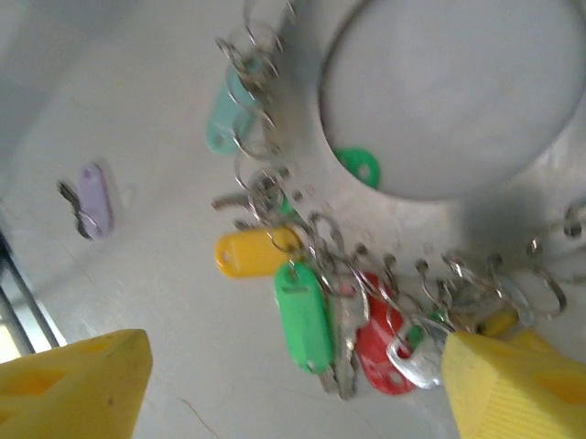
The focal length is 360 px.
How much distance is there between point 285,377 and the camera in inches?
6.42

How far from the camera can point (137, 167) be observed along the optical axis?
0.209m

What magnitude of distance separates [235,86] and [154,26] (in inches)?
2.84

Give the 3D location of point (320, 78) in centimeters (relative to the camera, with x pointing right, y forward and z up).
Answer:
(1.2, 15.1, 5.9)

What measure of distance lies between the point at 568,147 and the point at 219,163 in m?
0.140

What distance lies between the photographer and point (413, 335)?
13.3 centimetres

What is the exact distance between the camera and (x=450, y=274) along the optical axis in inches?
5.00

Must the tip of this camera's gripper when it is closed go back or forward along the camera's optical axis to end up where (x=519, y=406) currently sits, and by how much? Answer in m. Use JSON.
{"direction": "back", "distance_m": 0.030}

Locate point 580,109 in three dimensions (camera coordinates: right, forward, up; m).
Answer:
(0.089, 0.110, 0.034)

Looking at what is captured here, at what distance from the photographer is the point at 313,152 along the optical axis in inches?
5.93

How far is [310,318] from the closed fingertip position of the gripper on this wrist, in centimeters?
5.7

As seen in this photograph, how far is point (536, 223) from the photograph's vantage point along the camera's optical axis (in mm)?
116

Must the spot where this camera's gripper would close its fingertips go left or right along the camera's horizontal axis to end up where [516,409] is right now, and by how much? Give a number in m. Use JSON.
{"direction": "right", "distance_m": 0.040}

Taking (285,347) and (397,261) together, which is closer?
(397,261)

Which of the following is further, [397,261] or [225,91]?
[225,91]

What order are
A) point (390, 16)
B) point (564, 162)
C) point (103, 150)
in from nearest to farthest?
point (564, 162) → point (390, 16) → point (103, 150)

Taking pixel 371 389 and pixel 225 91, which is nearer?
pixel 371 389

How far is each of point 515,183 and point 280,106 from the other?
0.095 meters

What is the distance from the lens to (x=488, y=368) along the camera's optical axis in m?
0.074

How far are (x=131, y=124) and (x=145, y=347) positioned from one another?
15.9cm

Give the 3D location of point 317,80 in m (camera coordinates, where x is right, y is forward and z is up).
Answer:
(0.011, 0.151, 0.058)

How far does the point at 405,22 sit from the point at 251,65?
2.73 inches

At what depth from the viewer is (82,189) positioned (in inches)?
9.10

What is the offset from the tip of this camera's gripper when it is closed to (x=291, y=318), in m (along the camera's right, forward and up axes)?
(-0.001, 0.060, -0.009)

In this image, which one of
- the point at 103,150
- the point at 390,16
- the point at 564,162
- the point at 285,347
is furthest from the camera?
the point at 103,150

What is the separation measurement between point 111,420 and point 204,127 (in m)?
0.140

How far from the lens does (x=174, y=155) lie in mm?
194
